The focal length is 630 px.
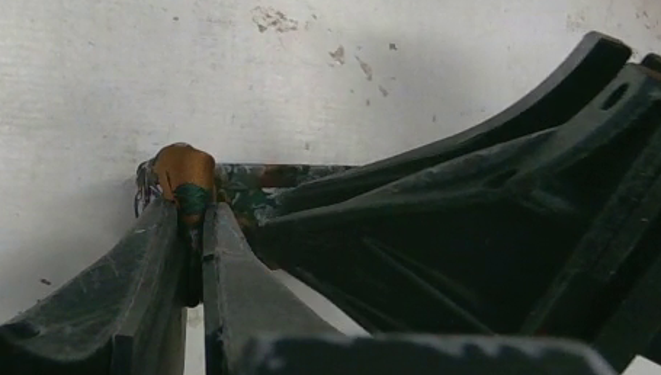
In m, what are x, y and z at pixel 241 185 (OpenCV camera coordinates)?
(-0.033, -0.001, 0.231)

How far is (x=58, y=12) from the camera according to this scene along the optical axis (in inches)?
8.14

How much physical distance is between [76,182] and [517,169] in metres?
0.14

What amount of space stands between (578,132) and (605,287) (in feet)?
0.13

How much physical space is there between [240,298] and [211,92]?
16.9 cm

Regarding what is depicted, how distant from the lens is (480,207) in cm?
18.0

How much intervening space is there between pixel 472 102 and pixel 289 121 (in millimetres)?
112

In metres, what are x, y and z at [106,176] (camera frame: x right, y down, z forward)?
(-0.081, -0.004, 0.217)

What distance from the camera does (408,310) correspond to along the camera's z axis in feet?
0.65

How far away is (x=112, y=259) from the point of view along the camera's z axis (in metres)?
0.10

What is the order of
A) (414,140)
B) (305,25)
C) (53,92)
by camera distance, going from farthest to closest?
1. (414,140)
2. (305,25)
3. (53,92)

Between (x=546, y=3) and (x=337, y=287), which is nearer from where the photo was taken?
(x=337, y=287)

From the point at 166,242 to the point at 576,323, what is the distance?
116 millimetres

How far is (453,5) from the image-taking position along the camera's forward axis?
328 mm

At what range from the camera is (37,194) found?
0.20 m

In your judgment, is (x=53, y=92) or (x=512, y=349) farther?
(x=53, y=92)

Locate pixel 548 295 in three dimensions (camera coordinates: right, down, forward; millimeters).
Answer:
(55, 27, 177)

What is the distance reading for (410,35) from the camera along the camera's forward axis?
30.9 centimetres

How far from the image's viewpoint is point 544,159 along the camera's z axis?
0.554 feet

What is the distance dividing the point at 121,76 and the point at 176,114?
26 millimetres

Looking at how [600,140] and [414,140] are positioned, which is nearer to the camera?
[600,140]

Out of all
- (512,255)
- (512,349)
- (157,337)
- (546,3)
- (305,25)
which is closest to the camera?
(512,349)

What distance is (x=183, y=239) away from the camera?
0.13 meters
